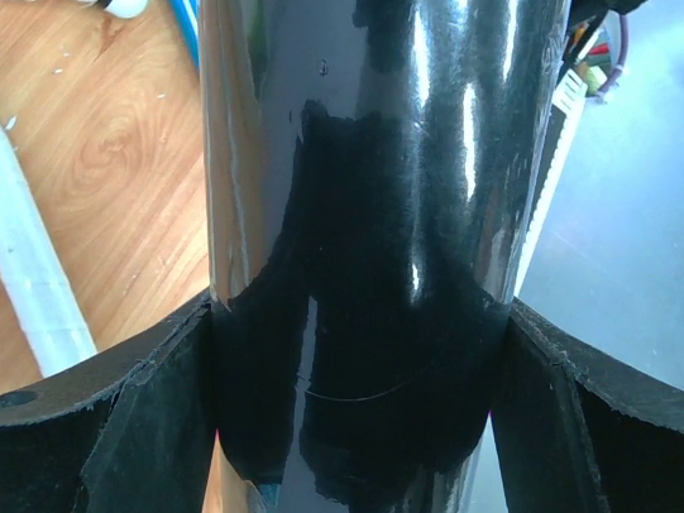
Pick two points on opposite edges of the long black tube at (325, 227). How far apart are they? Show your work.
True span ~ 5.9 cm
Opposite edges: (210, 227), (525, 227)
Span in pixels = 525 - 210 = 315 px
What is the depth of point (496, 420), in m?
0.125
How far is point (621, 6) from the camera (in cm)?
41.0
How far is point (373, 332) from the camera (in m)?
0.093
